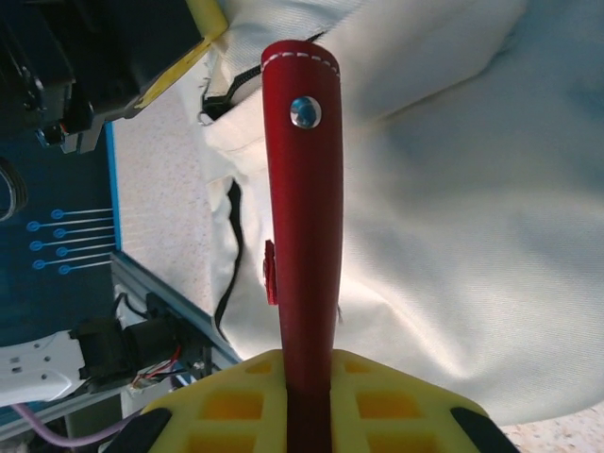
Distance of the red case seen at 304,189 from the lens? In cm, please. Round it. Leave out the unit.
8
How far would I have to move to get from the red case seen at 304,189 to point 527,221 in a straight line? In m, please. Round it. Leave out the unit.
0.12
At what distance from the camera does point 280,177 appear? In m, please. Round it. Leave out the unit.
0.08
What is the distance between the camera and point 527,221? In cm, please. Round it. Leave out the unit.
15
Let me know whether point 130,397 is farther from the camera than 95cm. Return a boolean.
false
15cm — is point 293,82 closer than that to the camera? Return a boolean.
true
